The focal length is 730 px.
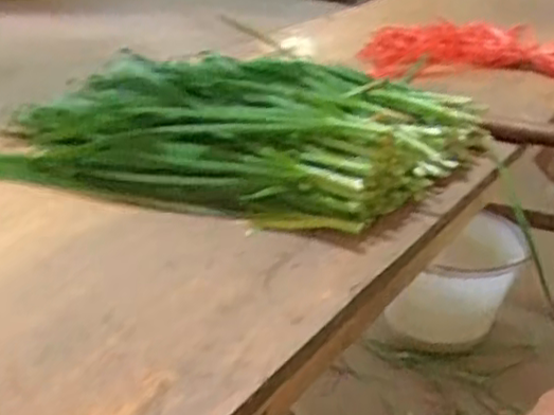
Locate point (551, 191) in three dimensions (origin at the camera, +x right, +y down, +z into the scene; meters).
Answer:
(0.561, -0.034, 1.498)

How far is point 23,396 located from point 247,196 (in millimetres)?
236

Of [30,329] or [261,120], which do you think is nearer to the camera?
[30,329]

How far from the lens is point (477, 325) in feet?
4.818

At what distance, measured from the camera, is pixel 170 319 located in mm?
463

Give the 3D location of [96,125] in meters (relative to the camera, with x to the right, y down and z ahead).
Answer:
(-0.168, -0.077, 0.680)

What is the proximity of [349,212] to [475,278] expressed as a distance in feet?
2.724

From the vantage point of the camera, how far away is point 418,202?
60.9 centimetres

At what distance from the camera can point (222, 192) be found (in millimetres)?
583

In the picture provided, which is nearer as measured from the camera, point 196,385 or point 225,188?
point 196,385

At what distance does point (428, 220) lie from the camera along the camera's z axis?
0.583m

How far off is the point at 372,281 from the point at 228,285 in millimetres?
99

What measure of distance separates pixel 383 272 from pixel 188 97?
0.260 metres

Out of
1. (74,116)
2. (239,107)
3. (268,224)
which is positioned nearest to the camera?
(268,224)

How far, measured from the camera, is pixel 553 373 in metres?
1.482

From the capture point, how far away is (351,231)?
554 mm

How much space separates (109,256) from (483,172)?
1.114 ft

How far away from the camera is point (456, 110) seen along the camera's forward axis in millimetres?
677

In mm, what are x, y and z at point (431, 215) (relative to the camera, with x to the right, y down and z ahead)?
(125, 6, 589)

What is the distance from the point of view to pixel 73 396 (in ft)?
1.327

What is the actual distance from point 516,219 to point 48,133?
97.2 cm

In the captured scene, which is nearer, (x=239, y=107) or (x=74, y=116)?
(x=239, y=107)

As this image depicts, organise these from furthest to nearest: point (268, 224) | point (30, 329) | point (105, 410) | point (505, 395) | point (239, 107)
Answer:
1. point (505, 395)
2. point (239, 107)
3. point (268, 224)
4. point (30, 329)
5. point (105, 410)
